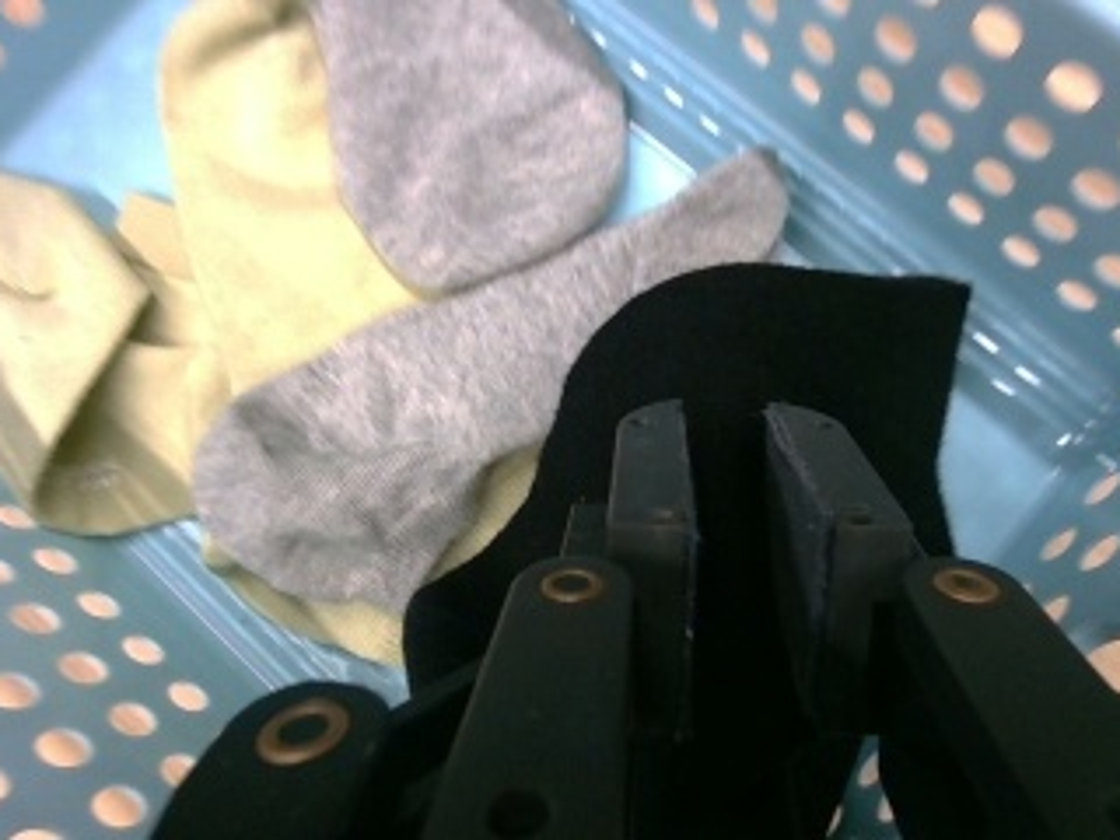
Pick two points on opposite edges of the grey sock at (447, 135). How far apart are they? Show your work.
Actual size ≈ 7.0 cm
Opposite edges: (336, 152), (620, 110)
Size in the image = sqrt((620 - 336)^2 + (152 - 110)^2) = 287 px
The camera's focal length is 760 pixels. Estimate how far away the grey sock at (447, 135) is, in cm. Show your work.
Depth = focal length * actual size / size in the image = 760 * 7.0 / 287 = 18.5 cm
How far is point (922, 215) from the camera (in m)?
0.176
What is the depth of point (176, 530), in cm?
19.1
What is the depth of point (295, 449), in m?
0.165
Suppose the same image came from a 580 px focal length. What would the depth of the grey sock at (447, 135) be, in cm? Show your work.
Depth = focal length * actual size / size in the image = 580 * 7.0 / 287 = 14.1 cm
